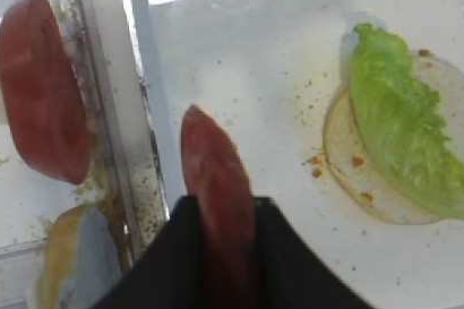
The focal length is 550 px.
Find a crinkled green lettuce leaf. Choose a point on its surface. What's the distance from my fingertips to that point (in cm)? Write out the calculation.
Where the fingertips would meet: pixel (228, 236), depth ≈ 12.1 cm
Crinkled green lettuce leaf: pixel (401, 126), depth ≈ 27.1 cm
Ahead = object depth - fingertip depth = 27.1 - 12.1 = 15.0 cm
Right of the fingertips ≈ 8.6 cm
Down from the fingertips ≈ -1.9 cm
Distance = √(ahead² + right² + down²) = √(15.0² + 8.6² + (-1.9)²) = 17.4 cm
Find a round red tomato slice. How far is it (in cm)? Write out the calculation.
Pixel: (42, 95)
Opposite edges: (18, 2), (62, 178)
Apparent size = √((62 - 18)² + (178 - 2)²) = 181 px
Real size ≈ 7.5 cm
Depth = focal length × real size / apparent size = 550 × 7.5 / 181 = 22.8 cm
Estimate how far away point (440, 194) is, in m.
0.283
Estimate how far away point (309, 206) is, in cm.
30.2
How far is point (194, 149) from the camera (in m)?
0.120
